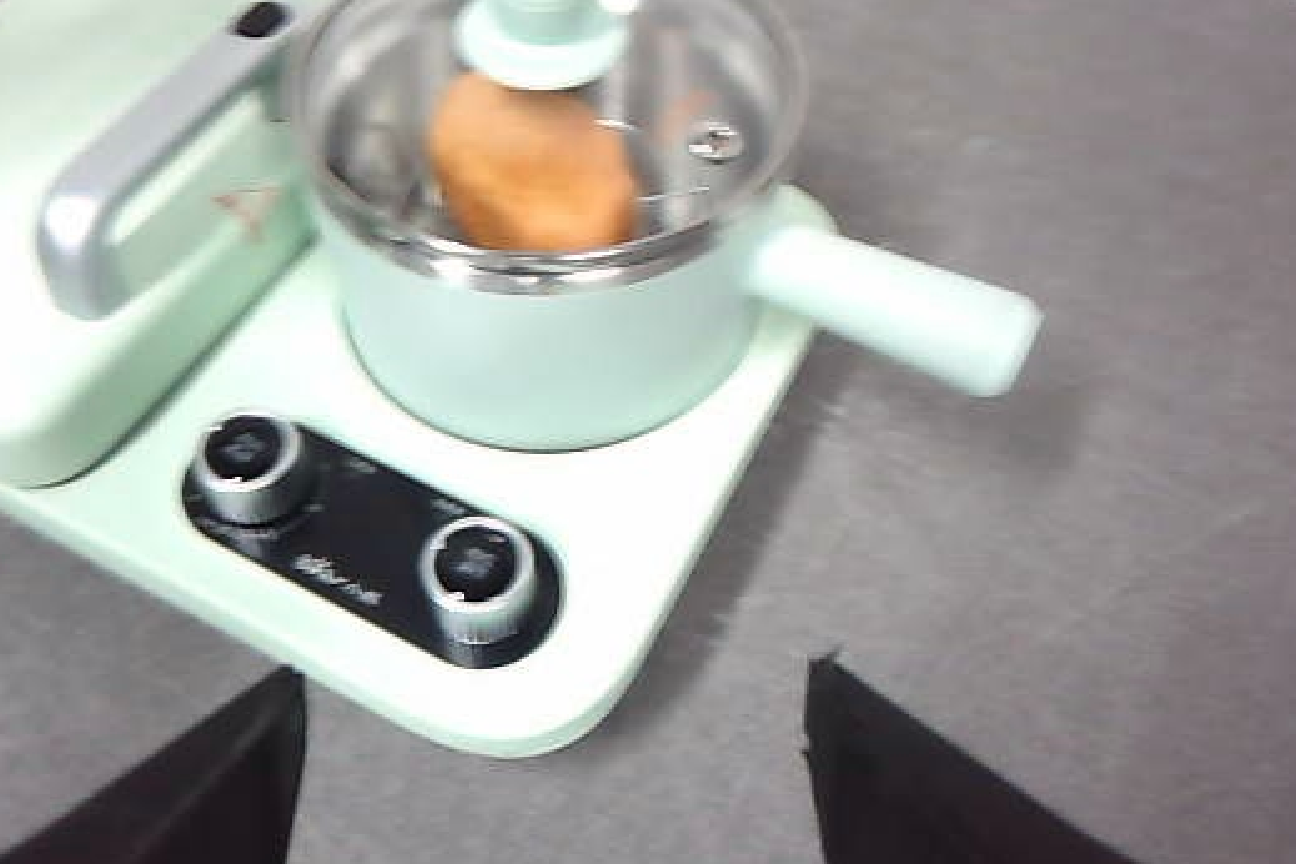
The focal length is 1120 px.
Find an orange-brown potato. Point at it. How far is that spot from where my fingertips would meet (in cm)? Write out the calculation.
Where the fingertips would meet: pixel (558, 701), depth: about 12.3 cm
Orange-brown potato: pixel (538, 178), depth: about 34.0 cm
Forward = object depth - fingertip depth = 34.0 - 12.3 = 21.7 cm
Right of the fingertips: about -0.4 cm
Down from the fingertips: about -10.6 cm
Distance = sqrt(forward^2 + right^2 + down^2) = sqrt(21.7^2 + (-0.4)^2 + (-10.6)^2) = 24.2 cm
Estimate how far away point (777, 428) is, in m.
0.454
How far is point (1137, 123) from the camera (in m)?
0.558
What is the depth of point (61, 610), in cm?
40.8
